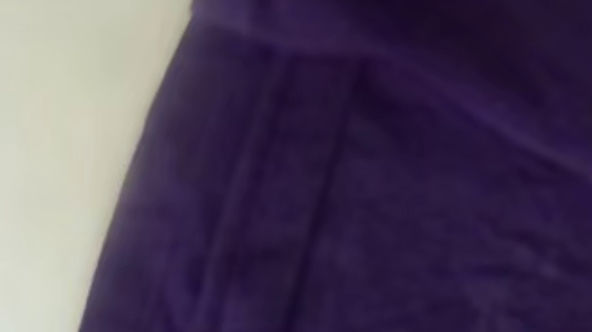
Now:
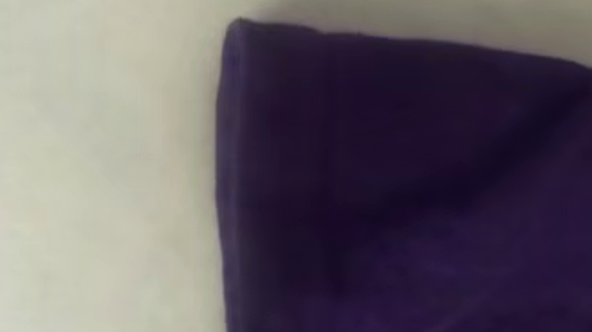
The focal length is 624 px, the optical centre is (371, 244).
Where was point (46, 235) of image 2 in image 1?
out of view
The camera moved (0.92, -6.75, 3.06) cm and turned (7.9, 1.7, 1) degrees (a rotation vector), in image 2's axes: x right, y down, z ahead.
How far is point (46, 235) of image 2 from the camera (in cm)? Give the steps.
Same point in image 1: out of view, so can't triangulate
Estimated depth ≈ 14.7 cm
